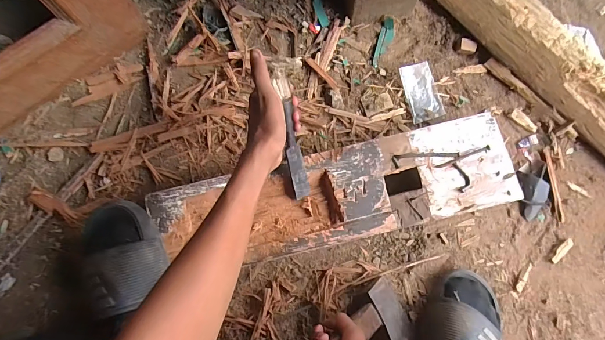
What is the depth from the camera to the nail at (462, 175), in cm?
49.7
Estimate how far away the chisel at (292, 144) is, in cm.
46.4
